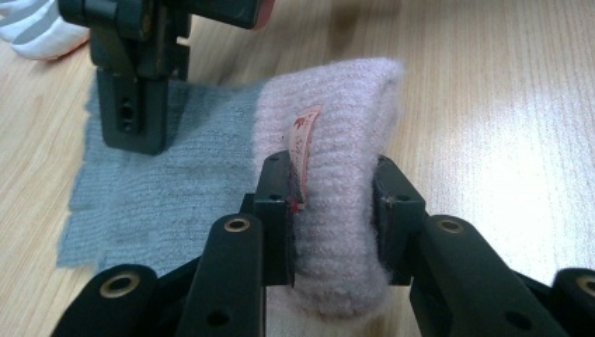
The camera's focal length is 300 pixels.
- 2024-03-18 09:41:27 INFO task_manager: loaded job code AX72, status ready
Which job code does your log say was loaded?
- AX72
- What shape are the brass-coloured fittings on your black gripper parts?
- Round, like small rings
- Looking at this photo, what's the depth of the pale pink cuff seen at (x=343, y=162)? [inches] Format: JSON
- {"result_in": 3.4}
- Can you tell me which is farther away, the point at (x=226, y=139) or the point at (x=357, y=193)? Format: JSON
- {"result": "point at (x=226, y=139)"}
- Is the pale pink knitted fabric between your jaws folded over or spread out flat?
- Folded over
- Is the point at (x=542, y=143) less than 8.2 in out from the lens? Format: JSON
- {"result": true}
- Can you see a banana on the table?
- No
